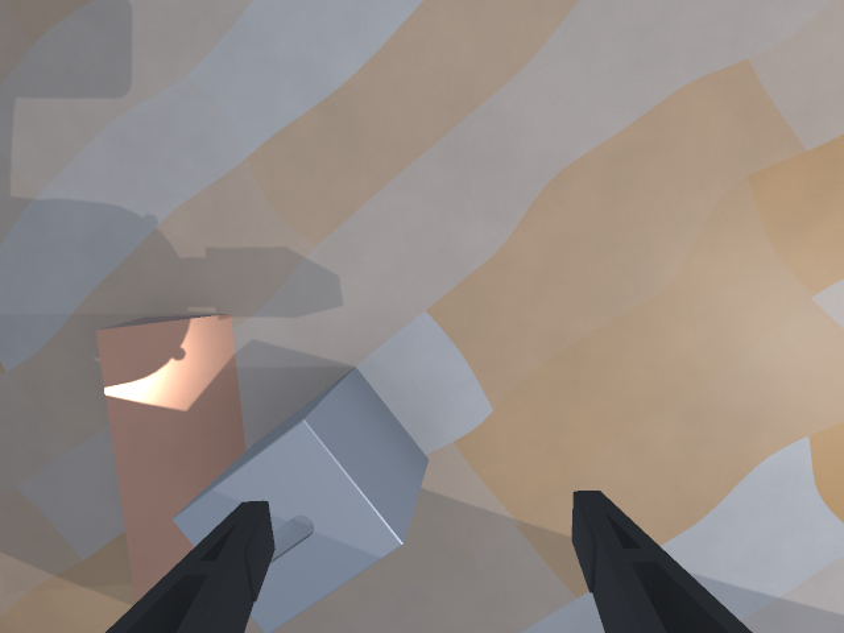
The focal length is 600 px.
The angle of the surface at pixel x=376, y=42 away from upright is 90 deg.
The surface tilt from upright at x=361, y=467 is 0 deg.
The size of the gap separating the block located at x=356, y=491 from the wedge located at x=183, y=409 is 0.5 centimeters.
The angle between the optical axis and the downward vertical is 12 deg.
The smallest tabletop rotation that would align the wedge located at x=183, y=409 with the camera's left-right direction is 86 deg.
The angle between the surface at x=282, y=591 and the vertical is 90 deg.
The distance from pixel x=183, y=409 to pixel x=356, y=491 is 11.5 centimeters.
